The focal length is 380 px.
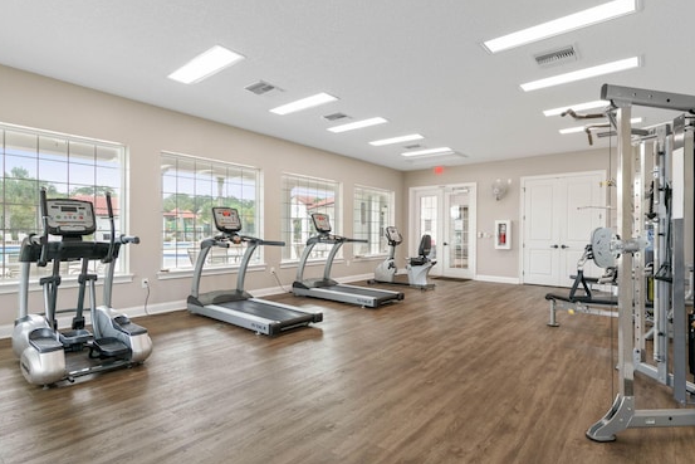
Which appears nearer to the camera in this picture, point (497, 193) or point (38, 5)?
point (38, 5)

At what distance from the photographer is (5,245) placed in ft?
14.1

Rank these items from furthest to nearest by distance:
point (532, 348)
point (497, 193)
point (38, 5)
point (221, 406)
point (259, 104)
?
point (497, 193), point (259, 104), point (532, 348), point (38, 5), point (221, 406)

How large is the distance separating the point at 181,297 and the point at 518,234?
6849mm

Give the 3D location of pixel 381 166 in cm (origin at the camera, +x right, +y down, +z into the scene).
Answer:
(87, -164, 949)

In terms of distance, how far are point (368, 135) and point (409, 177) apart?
12.4 feet

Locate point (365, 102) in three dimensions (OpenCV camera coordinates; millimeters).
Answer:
(238, -1698, 4967)

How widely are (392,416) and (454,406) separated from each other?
17.1 inches

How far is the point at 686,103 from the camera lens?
6.93 ft

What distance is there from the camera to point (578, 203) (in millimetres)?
7565

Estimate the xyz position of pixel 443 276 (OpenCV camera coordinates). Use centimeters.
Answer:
(244, 112, 949)

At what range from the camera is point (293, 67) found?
3.97m

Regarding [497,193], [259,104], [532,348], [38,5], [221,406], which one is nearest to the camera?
[221,406]

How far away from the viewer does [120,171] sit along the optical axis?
199 inches

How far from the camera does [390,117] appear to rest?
18.3 feet

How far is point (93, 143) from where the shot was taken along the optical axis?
16.0 feet

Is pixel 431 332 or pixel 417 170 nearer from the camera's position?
pixel 431 332

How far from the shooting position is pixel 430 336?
162 inches

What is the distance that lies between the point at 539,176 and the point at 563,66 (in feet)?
15.6

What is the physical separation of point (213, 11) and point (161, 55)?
110 centimetres

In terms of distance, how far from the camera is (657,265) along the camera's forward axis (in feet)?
9.83

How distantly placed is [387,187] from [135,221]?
6.06 m

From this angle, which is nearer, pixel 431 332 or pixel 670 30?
pixel 670 30
